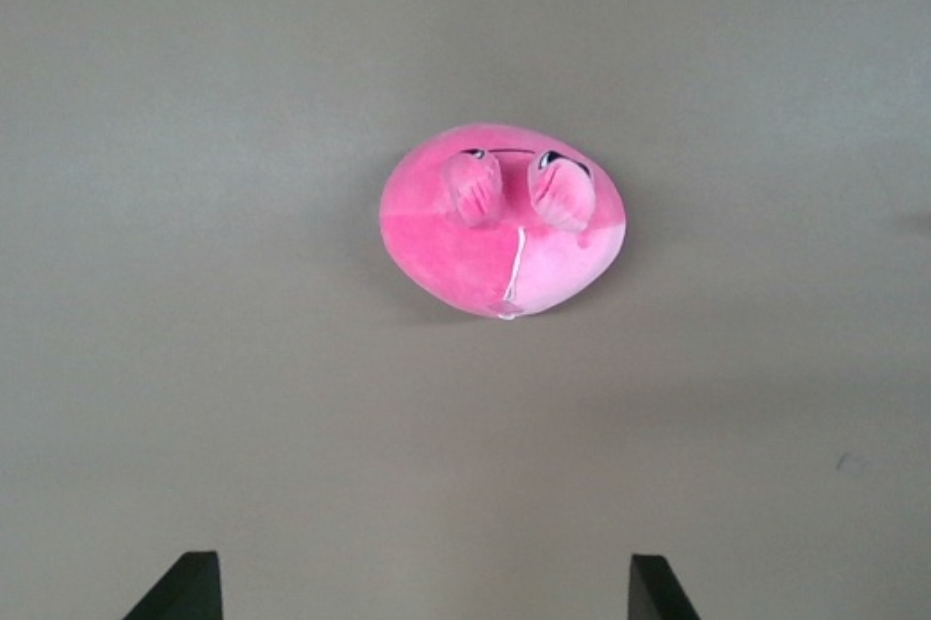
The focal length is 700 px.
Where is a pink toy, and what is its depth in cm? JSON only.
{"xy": [504, 218], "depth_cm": 49.5}
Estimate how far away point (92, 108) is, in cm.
61.6
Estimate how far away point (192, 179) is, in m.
0.625
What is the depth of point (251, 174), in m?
0.622
